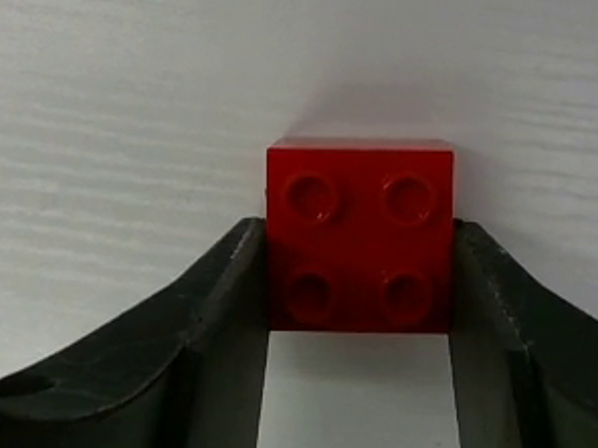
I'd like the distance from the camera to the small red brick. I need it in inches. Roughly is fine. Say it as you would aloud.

five inches

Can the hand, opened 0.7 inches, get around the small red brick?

no

